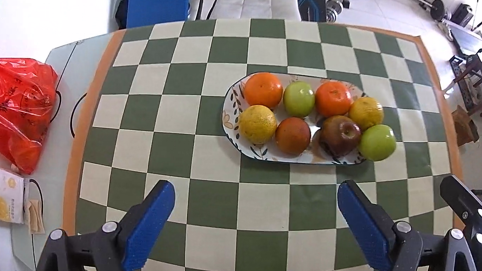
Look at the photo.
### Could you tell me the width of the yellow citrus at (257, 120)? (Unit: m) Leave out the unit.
0.054

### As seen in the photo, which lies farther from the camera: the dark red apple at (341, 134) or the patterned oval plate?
patterned oval plate

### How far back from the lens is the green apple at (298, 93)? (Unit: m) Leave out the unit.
0.325

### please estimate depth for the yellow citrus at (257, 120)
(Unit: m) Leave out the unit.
0.300

